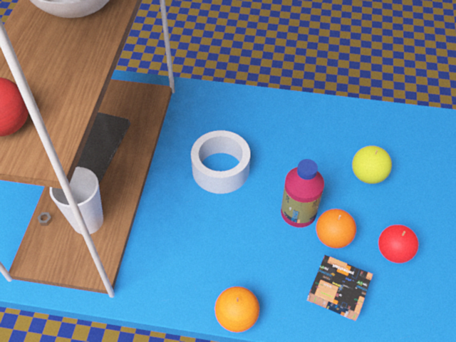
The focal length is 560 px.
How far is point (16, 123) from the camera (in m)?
0.614
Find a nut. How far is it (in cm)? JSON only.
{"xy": [45, 221], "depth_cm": 90.2}
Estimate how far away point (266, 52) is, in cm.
244.5
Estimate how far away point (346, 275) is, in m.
0.842
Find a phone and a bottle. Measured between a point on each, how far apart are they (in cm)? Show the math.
Phone: pixel (102, 143), depth ≈ 99.8 cm
Bottle: pixel (302, 194), depth ≈ 85.0 cm
Difference in the image plane ≈ 34.8 cm
Depth difference = 99.8 - 85.0 = 14.8 cm
Distance = sqrt(difference in the image plane^2 + depth difference^2) = sqrt(34.8^2 + 14.8^2) = 37.8 cm
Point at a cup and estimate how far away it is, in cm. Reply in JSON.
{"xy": [82, 192], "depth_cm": 89.3}
